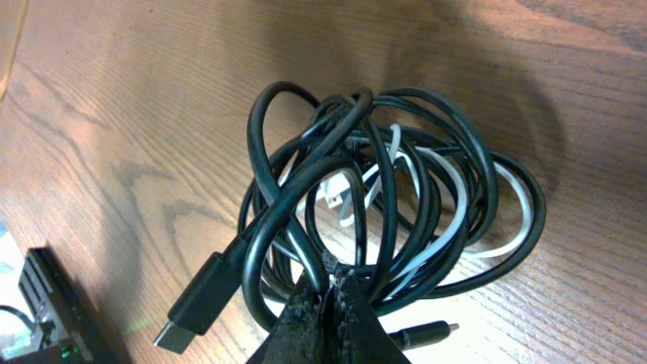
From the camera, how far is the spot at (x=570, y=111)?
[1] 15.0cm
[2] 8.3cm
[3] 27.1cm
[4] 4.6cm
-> 1
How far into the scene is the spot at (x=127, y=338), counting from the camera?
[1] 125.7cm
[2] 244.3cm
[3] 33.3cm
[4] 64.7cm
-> 3
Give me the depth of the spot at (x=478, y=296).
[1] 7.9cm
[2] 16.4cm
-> 2
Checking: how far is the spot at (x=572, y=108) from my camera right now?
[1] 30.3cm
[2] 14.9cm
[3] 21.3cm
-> 2
